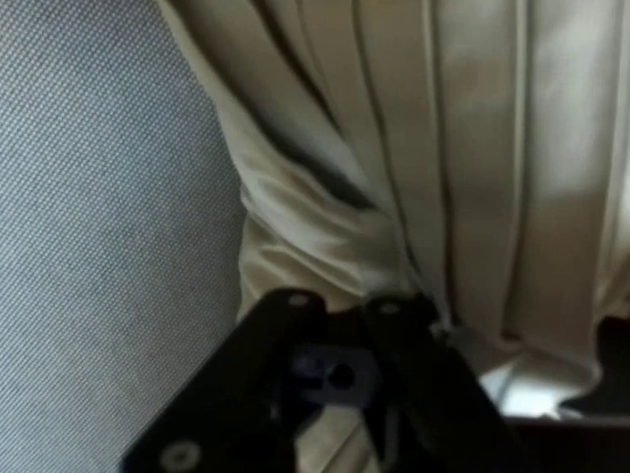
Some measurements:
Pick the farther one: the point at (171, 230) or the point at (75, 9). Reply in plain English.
That's the point at (171, 230).

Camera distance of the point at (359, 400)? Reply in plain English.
Somewhere near 4.7 inches.

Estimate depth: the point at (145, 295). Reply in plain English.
Roughly 9.0 inches.

